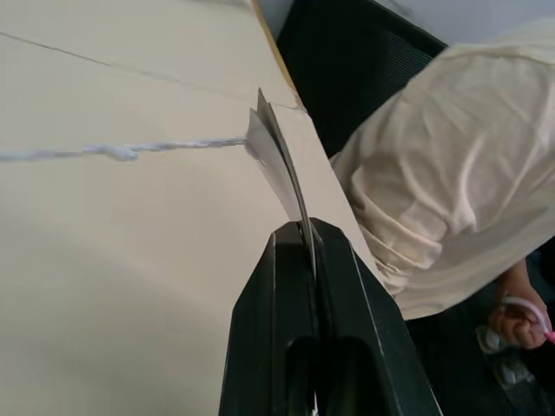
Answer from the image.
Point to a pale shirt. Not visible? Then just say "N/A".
<433, 173>
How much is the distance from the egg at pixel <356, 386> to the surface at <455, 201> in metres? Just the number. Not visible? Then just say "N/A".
N/A
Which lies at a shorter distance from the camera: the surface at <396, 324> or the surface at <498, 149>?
surface at <396, 324>
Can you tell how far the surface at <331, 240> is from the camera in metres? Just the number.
0.08
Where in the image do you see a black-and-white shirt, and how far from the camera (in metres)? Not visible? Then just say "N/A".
N/A
